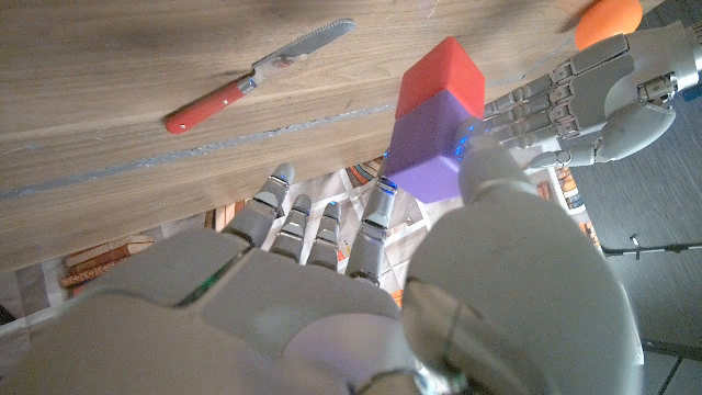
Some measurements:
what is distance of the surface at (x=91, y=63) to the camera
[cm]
17.2
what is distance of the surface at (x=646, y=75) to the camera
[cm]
25.1
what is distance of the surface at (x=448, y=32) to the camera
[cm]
30.4
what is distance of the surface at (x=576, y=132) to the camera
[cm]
29.2
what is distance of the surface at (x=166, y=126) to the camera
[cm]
24.2
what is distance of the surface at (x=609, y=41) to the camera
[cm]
26.4
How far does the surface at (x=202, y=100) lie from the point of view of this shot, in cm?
23.9
